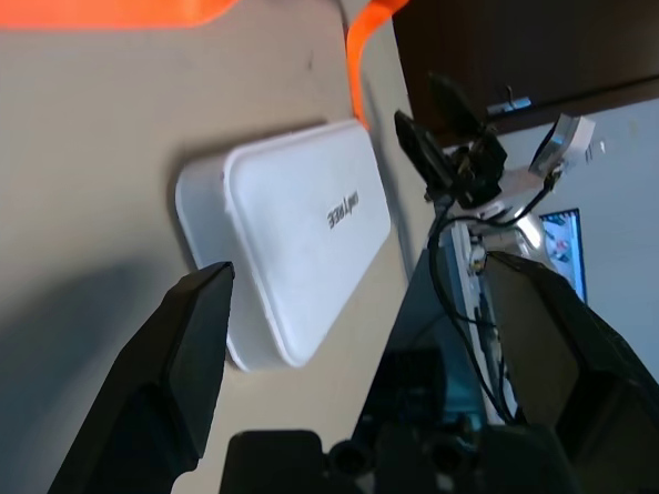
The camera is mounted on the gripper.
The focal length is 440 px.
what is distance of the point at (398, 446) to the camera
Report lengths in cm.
Estimated at 6.1 cm.

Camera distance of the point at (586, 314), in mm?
It's roughly 84 mm from the lens.

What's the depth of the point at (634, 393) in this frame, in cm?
Around 6.7 cm.

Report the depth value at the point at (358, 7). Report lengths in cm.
48.9 cm, roughly.

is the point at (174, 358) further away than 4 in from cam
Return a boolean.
False

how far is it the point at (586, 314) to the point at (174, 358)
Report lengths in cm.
Estimated: 7.8 cm.

